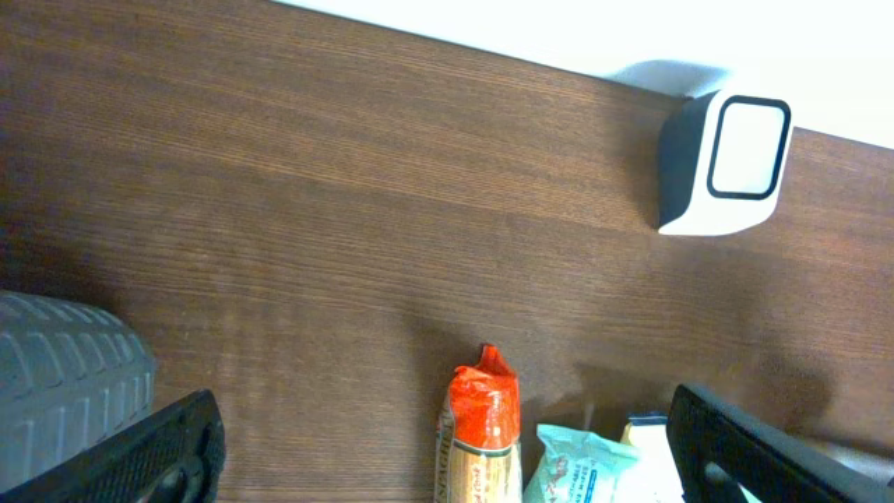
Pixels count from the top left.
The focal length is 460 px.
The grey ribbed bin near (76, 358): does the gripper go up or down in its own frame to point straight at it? Down.
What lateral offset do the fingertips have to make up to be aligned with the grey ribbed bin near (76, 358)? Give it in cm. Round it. Left: 19 cm.
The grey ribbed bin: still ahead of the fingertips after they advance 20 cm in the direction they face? No.
